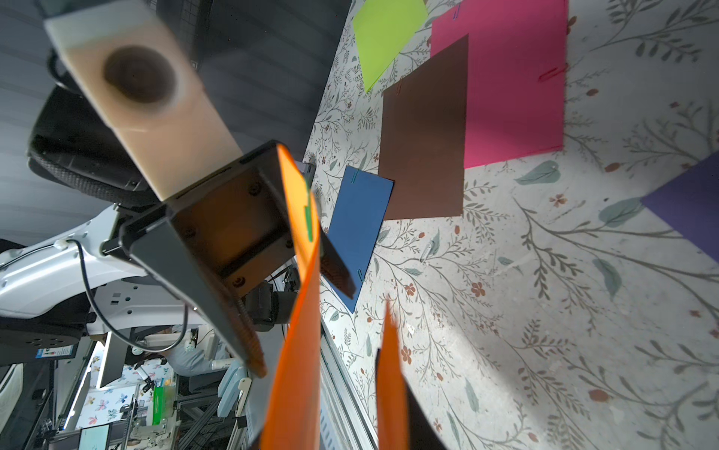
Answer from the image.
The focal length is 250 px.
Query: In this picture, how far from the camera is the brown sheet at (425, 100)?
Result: Maybe 348 millimeters.
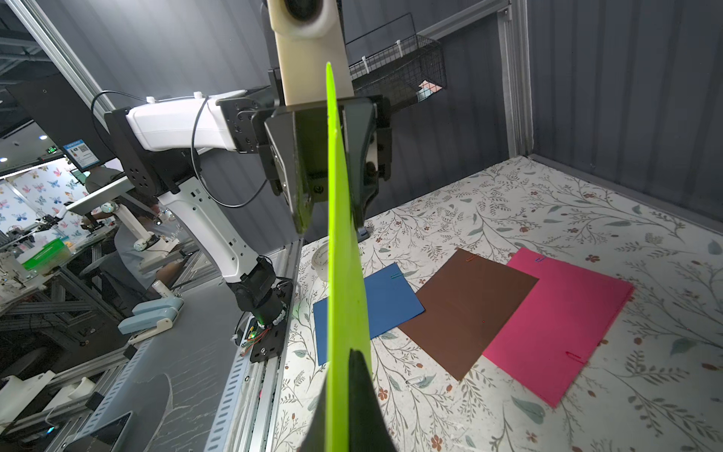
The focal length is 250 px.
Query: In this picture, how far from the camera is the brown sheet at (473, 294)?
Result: Maybe 438 millimeters.
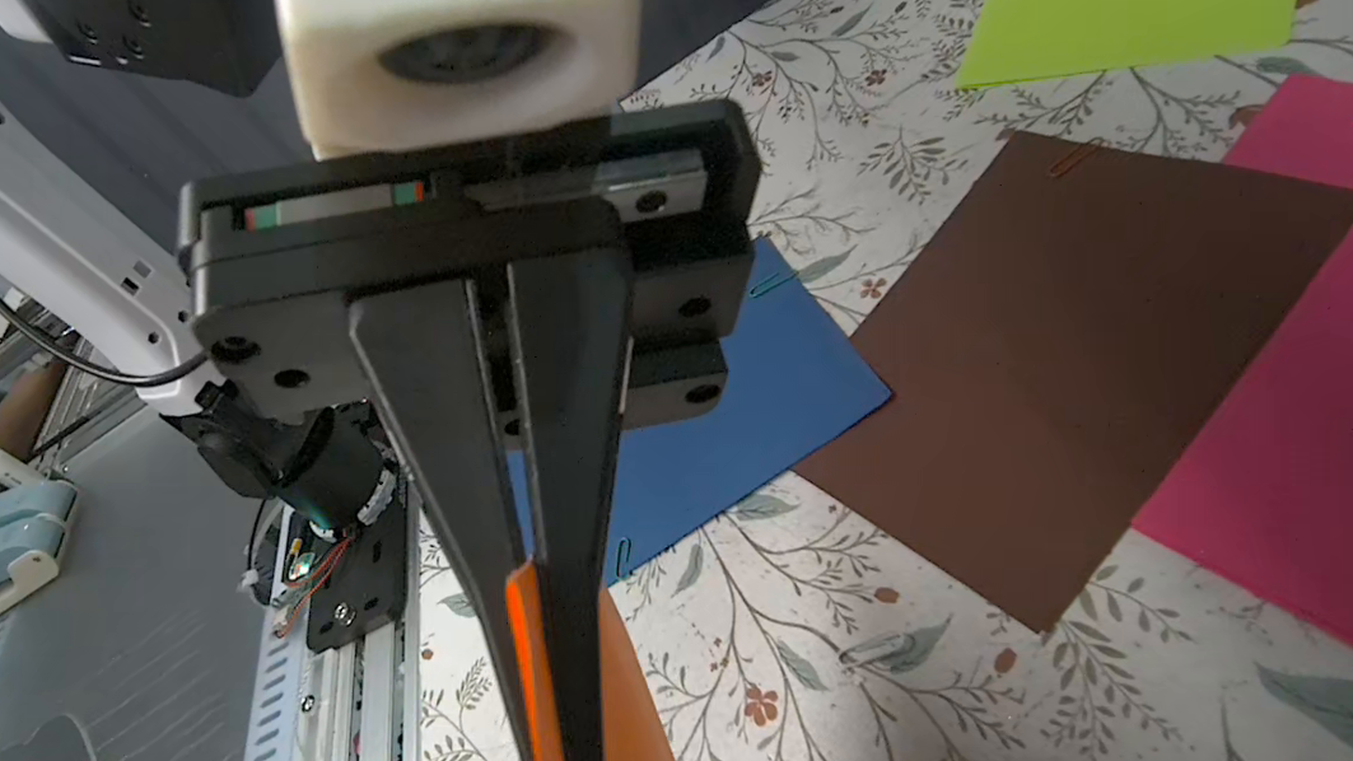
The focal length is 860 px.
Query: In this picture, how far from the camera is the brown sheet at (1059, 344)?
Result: Maybe 369 millimeters.
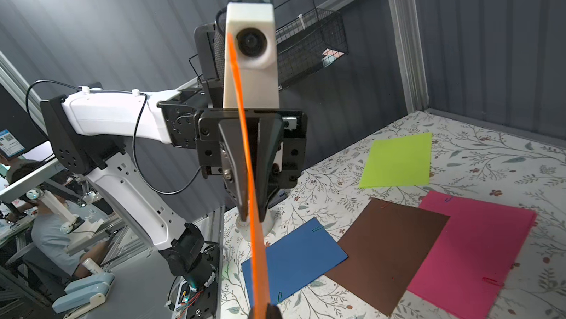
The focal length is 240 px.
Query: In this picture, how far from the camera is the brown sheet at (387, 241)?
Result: Maybe 439 millimeters.
